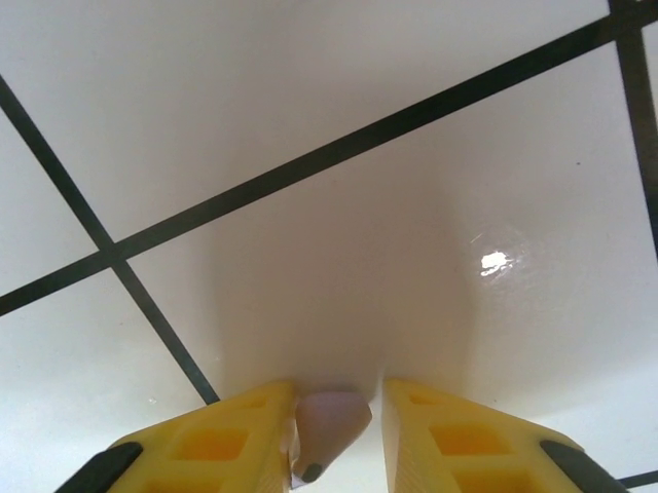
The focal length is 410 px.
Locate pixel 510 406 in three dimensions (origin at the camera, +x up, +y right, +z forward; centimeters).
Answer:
(-3.5, 4.1, 9.1)

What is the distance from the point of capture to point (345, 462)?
0.100m

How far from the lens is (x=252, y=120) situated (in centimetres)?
7.1

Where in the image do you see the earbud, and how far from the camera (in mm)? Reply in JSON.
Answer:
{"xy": [331, 419], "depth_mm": 87}

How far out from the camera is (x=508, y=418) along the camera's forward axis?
0.228 feet

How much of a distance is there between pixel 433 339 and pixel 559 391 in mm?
31

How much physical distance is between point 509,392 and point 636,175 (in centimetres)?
5.1

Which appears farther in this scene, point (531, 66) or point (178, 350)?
point (178, 350)

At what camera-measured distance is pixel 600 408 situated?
89mm

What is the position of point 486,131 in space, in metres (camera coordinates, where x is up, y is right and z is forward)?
(0.020, 0.027, 0.069)

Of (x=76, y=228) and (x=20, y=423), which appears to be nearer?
(x=76, y=228)

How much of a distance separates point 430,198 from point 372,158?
1.3cm

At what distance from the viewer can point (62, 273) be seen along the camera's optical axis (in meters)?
0.085

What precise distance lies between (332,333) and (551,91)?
6.0cm

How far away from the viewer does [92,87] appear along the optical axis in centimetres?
7.1

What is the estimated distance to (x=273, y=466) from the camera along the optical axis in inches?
2.65

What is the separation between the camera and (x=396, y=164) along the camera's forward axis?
72 mm
